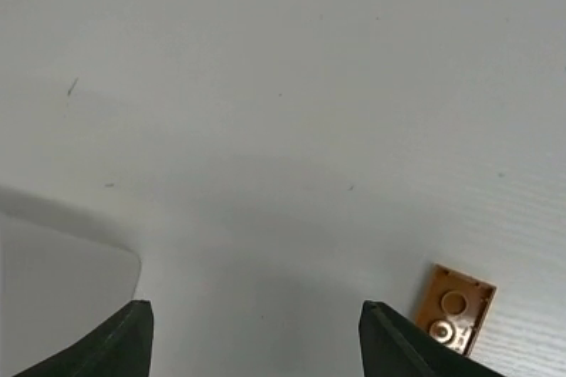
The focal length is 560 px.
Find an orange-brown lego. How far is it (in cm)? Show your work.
Pixel: (452, 309)
Opposite edges: (423, 298), (482, 322)
Size in the image = √((482 - 423)² + (322 - 298)²) = 64 px
Actual size ≈ 3.2 cm
Distance from the camera = focal length × actual size / size in the image = 560 × 3.2 / 64 = 28.0 cm
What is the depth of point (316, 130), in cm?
32.1
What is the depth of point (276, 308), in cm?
31.6
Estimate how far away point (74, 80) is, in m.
0.36
